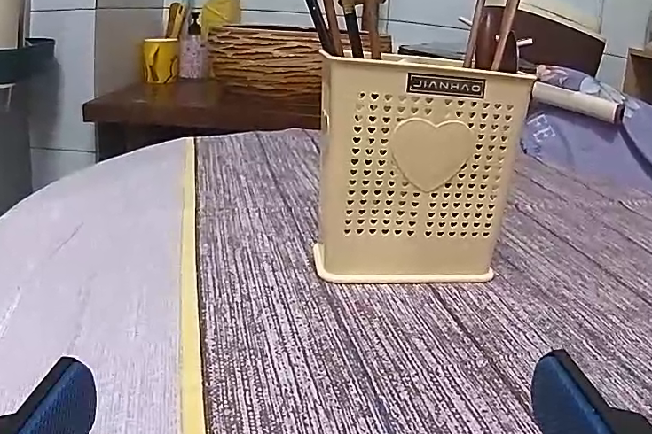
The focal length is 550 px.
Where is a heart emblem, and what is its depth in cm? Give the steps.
Position in the image: (425, 175)
Edge pixels: (399, 174), (458, 120)
Apparent size = √((458 - 399)² + (174 - 120)²) = 80 px
True size ≈ 5.2 cm
Distance from the camera = focal length · true size / apparent size = 550 · 5.2 / 80 = 35.8 cm
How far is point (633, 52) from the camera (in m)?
1.254
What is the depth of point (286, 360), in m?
0.286
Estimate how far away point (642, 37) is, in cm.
127.7
